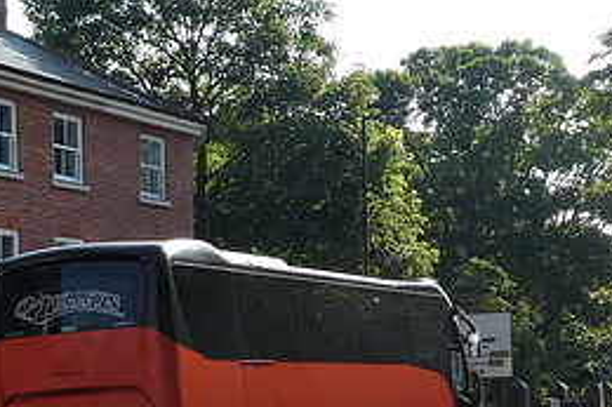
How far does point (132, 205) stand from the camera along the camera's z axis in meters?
38.3

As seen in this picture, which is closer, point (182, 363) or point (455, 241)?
point (182, 363)

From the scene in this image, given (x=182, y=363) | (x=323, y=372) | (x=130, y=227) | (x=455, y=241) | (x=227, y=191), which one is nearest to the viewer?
(x=182, y=363)

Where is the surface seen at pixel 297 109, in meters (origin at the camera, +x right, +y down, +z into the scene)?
(-0.27, -2.99, 51.61)

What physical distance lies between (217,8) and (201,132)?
12.8 metres

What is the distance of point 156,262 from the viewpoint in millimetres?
17878

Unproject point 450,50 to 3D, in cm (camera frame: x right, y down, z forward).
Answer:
(590, -626, 6684)

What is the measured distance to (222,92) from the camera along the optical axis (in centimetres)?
5446

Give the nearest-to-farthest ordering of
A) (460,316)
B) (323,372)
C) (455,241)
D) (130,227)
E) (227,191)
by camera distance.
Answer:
1. (323,372)
2. (460,316)
3. (130,227)
4. (227,191)
5. (455,241)

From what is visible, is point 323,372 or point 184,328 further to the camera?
point 323,372

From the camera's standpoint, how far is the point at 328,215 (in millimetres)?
49815

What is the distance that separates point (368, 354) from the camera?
23.0 metres

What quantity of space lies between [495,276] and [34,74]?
2946 cm

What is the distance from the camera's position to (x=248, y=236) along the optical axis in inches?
2026

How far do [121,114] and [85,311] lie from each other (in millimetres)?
20430

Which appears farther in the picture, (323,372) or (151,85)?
(151,85)

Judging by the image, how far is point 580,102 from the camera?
33.3m

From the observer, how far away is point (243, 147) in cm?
5140

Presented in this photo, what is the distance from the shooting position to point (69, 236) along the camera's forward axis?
35764 millimetres

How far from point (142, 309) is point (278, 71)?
1386 inches

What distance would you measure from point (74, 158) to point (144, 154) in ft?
10.7

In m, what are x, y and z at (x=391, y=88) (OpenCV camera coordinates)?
(3.47, -4.67, 66.09)

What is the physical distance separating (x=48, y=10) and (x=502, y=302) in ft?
64.9
